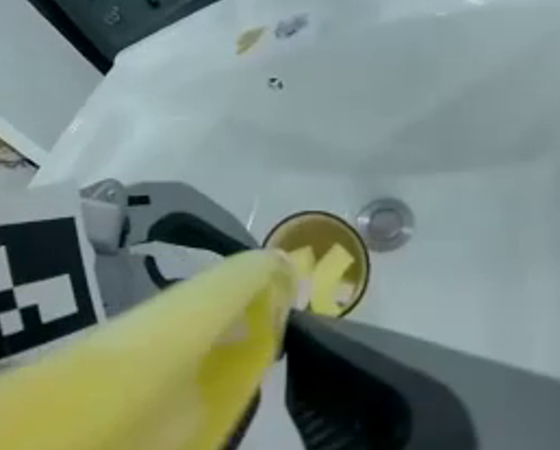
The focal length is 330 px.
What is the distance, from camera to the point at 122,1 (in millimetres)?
541

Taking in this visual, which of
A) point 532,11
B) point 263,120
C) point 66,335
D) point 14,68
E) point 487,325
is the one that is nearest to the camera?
point 66,335

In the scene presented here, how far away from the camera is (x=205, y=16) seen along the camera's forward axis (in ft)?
1.18

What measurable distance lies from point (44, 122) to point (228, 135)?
511 millimetres

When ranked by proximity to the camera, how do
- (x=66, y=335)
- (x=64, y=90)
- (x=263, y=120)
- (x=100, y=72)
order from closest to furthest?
(x=66, y=335), (x=263, y=120), (x=64, y=90), (x=100, y=72)

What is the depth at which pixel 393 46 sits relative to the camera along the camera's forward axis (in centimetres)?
22.9

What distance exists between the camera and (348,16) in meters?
0.23

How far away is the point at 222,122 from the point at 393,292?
26.8 centimetres

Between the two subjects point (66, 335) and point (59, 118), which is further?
point (59, 118)

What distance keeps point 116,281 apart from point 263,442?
0.610ft

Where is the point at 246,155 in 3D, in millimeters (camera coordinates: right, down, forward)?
(-43, -86, 401)

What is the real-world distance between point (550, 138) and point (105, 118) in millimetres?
541

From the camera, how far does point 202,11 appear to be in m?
0.36

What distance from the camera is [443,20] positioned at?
7.62 inches

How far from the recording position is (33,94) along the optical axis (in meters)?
0.57

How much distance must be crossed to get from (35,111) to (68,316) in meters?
0.68

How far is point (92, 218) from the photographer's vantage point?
0.15 metres

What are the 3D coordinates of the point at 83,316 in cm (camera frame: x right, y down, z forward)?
(-8.4, 4.2, 13.2)

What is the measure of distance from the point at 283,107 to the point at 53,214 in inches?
10.27

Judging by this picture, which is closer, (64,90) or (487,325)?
(487,325)

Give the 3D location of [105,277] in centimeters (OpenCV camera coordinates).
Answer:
(-9.2, 3.0, 16.6)

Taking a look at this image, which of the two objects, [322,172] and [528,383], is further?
[322,172]

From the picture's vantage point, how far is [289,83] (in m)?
0.30
